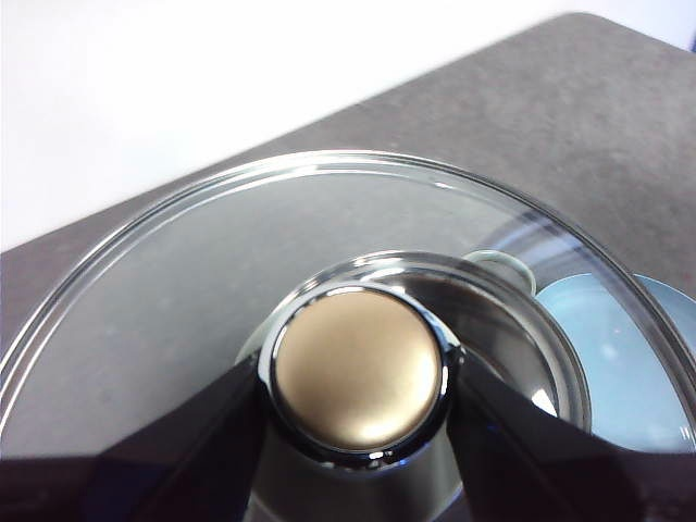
Input: Judging from the image, how far is the surface at (421, 347) from the surface at (491, 404) in m? Roughly is fine.
Output: 0.02 m
Input: Work out how much farther the surface at (546, 16) lies from the camera than the surface at (204, 332) does. (Unit: m) Roughly is fine.
Output: 0.47 m
Input: When you look at this picture and think about how far things are from the camera, which would you say is nearer, the surface at (421, 347) or the surface at (112, 382)?
Output: The surface at (421, 347)
